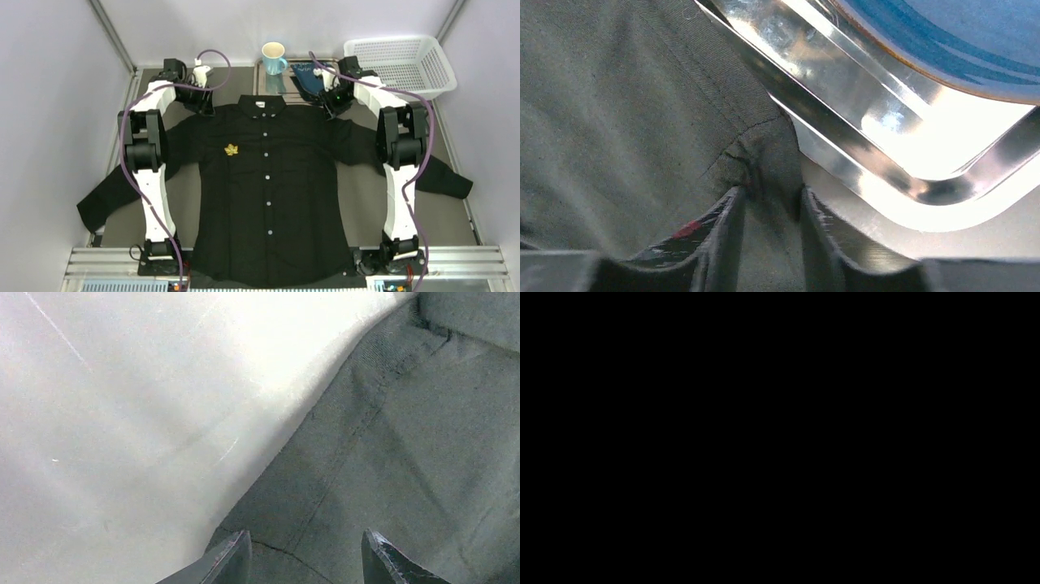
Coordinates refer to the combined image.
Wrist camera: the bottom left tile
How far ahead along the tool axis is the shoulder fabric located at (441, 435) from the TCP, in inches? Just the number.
2.1
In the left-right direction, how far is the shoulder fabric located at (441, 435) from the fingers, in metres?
right by 0.064
